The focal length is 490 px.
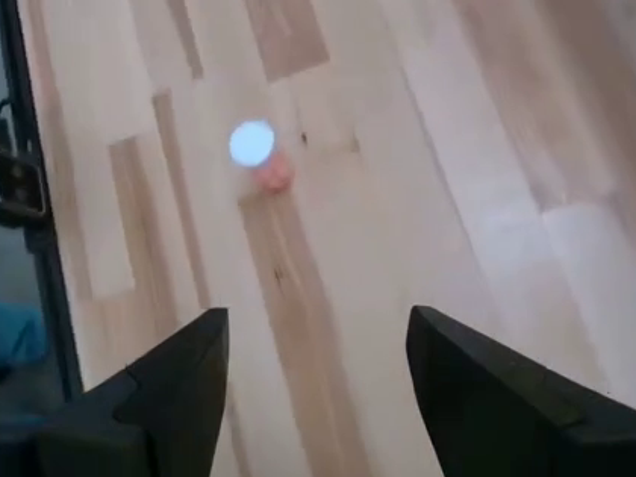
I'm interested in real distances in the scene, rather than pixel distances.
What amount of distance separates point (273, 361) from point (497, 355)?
0.244 m

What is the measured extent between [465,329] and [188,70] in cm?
33.0

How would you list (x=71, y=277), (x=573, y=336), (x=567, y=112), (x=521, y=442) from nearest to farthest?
(x=521, y=442)
(x=573, y=336)
(x=567, y=112)
(x=71, y=277)

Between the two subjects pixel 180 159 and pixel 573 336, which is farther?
pixel 180 159

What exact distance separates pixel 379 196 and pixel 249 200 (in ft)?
0.288

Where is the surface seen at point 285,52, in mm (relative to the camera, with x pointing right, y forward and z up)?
(-24, 353, 134)

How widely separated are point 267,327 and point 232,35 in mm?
217

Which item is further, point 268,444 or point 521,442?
point 268,444

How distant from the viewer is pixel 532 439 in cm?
6.5

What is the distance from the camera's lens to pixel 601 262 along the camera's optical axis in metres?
0.297

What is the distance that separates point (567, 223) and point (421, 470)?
0.169 meters

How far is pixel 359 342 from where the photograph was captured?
307 millimetres

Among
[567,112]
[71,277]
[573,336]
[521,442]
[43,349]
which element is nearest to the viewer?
[521,442]

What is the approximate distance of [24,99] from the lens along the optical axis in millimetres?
381

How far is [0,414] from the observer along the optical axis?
1.187m

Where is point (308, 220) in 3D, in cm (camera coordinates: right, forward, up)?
(-0.7, 32.7, 1.2)

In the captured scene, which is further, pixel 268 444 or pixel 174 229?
pixel 174 229

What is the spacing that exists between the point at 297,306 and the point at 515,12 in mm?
240

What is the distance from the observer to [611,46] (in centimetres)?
32.0

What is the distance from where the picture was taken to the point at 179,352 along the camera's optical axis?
0.259ft

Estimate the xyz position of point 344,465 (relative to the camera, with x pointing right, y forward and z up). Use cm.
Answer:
(1.5, 29.4, -13.7)

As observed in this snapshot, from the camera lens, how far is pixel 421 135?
32.7cm

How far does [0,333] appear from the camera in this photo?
3.462ft
